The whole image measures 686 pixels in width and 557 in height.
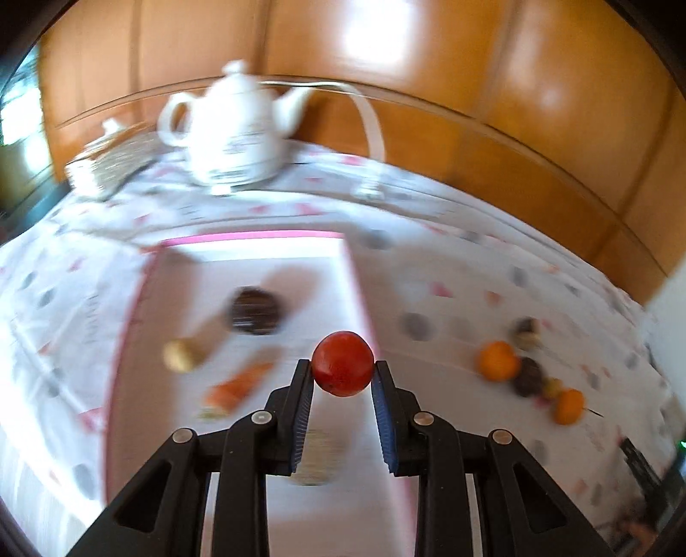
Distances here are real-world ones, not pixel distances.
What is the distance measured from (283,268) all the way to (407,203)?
23.2 cm

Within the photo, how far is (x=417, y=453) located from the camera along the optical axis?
6.4 cm

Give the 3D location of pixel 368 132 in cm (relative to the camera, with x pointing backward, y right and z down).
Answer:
(-37.4, 4.5, -27.6)

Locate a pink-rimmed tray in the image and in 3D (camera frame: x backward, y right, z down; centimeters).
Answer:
[325, 285], at (-24.1, -1.4, -1.1)

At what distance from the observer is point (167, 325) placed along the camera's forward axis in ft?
0.615

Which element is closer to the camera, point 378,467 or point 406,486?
point 406,486

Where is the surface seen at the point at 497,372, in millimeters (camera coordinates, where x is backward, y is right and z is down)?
(-193, 136, 64)

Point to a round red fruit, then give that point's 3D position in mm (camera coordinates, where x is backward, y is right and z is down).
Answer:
[342,363], at (-107, 1, 27)

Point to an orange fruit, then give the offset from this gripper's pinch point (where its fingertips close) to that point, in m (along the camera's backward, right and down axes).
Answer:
(497, 360), offset (-0.063, 0.135, 0.019)

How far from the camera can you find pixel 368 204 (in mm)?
341

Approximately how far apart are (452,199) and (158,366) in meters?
0.458

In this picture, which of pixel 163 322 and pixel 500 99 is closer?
pixel 163 322

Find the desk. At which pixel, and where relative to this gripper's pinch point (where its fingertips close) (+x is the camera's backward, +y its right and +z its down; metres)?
(450, 240), offset (-0.178, 0.139, -0.108)

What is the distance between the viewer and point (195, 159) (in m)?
0.296

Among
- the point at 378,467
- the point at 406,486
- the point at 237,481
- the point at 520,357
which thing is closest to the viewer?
the point at 237,481

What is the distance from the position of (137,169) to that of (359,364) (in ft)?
1.814

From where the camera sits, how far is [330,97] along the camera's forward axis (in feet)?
1.113

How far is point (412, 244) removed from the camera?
304 mm

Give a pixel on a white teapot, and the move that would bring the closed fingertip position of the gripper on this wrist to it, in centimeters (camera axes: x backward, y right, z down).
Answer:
[233,128], offset (-13.5, -13.6, -25.1)

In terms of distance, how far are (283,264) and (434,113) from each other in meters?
0.338

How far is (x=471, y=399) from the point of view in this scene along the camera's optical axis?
7.63 inches

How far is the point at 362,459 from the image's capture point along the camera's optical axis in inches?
5.97
